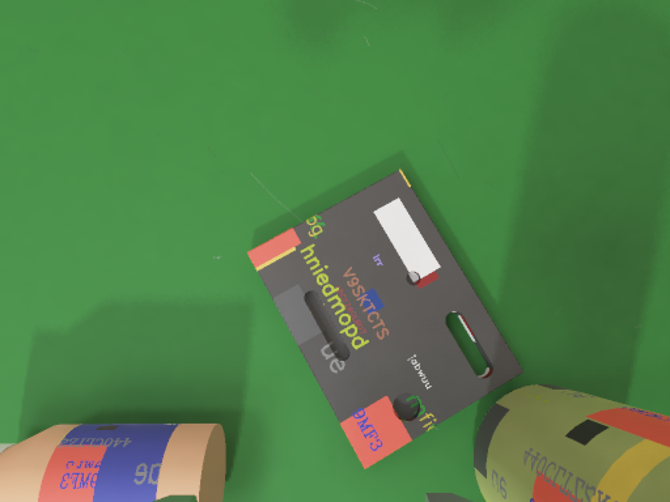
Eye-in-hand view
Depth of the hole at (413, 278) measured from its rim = 0.4 centimeters
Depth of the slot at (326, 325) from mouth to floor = 0.5 centimeters
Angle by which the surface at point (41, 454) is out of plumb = 45°
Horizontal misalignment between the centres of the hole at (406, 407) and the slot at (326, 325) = 5.1 centimeters
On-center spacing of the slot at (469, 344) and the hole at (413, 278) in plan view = 3.9 centimeters
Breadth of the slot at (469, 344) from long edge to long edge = 0.9 centimeters
